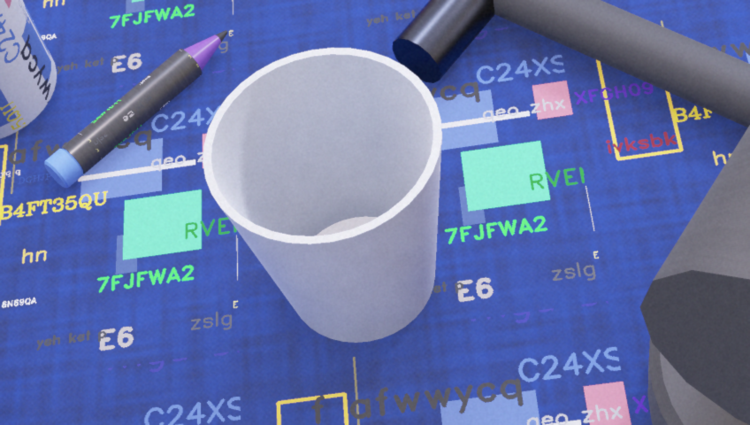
Q: Which of these two is further from the camera: pixel column 708, row 173, pixel column 352, row 238?
A: Pixel column 708, row 173.
Q: If you measured from the camera, would pixel column 538, row 6 or pixel column 234, row 119 be closer?
A: Pixel column 234, row 119.
Q: How far does the marker at column 130, row 112 lie from the point of view of this shot?
A: 64.7 cm.
Q: How much distance separates the camera from the cup at column 332, row 177?
A: 59.0 cm.
Q: How far from the camera would you say pixel column 359, row 189 is?
A: 59.7 cm.
Q: Along the viewing direction, how far away is pixel column 598, row 109?
A: 62.7 cm.
